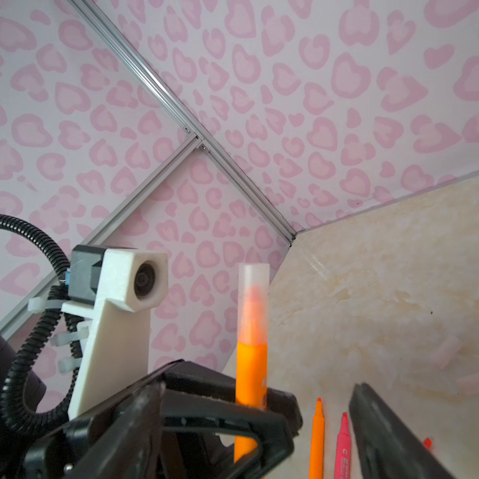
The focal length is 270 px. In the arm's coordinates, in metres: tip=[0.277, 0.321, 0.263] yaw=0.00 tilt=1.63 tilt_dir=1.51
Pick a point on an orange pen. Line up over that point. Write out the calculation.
Orange pen: pixel (250, 322)
Where the gripper would land: below the image
Gap right in the image: about -0.001 m
Gap up in the image: about 0.042 m
Image right, in the arm's axes = (cos(yaw), sin(yaw)) = (cos(0.00), sin(0.00)) = (1.000, 0.000)
Image up, in the arm's axes = (-sin(yaw), cos(yaw)) = (0.000, 1.000)
Move = gap right * image right + gap up * image up = -0.001 * (1.000, 0.000) + 0.042 * (0.000, 1.000) = (-0.001, 0.042) m
Goal = tip + move = (0.277, 0.321) + (-0.001, 0.042) = (0.276, 0.363) m
Distance to move = sqrt((-0.001)^2 + 0.042^2) = 0.042 m
Lined up to begin with (within 0.02 m)? 0.042 >= 0.02, so no
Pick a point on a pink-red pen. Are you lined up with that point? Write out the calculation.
Pink-red pen: pixel (344, 442)
Where the gripper would land: below the image
Gap right in the image: about -0.087 m
Gap up in the image: about 0.144 m
Image right, in the arm's axes = (cos(yaw), sin(yaw)) = (cos(0.00), sin(0.00)) = (1.000, 0.000)
Image up, in the arm's axes = (-sin(yaw), cos(yaw)) = (0.000, 1.000)
Move = gap right * image right + gap up * image up = -0.087 * (1.000, 0.000) + 0.144 * (0.000, 1.000) = (-0.087, 0.144) m
Goal = tip + move = (0.277, 0.321) + (-0.087, 0.144) = (0.190, 0.465) m
Distance to move = sqrt((-0.087)^2 + 0.144^2) = 0.168 m
Lined up (within 0.02 m)? 0.168 >= 0.02, so no
